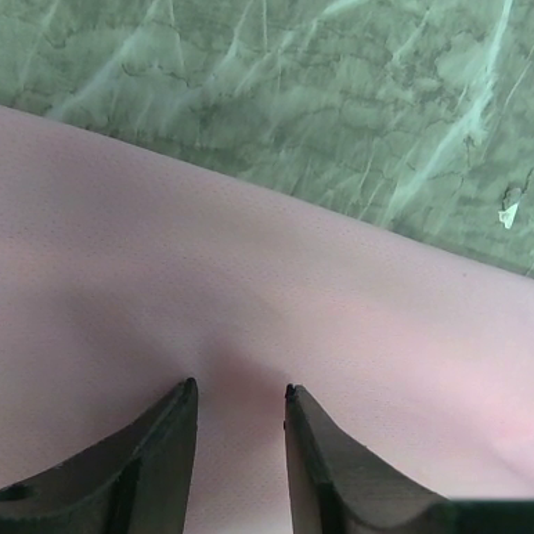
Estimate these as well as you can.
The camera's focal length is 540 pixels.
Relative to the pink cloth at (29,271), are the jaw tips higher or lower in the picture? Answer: lower
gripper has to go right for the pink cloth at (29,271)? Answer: no
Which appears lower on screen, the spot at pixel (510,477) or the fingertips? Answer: the spot at pixel (510,477)
